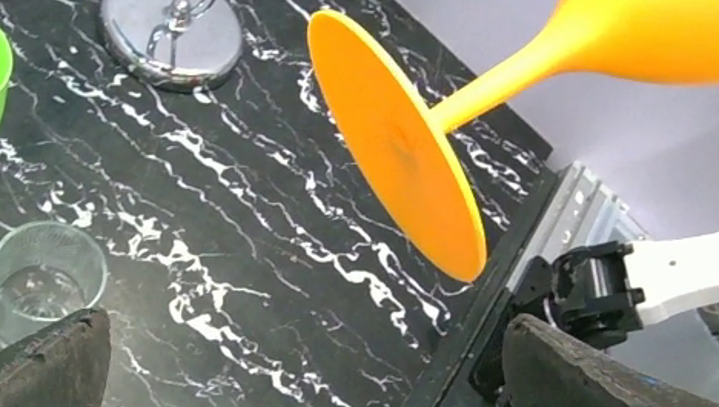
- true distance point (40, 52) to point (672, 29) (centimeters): 56.1
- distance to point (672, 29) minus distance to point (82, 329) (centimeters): 4.1
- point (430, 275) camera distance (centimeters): 68.9
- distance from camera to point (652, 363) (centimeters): 78.8
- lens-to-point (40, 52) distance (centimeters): 58.7
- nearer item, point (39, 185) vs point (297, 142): point (39, 185)
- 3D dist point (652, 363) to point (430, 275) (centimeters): 30.8
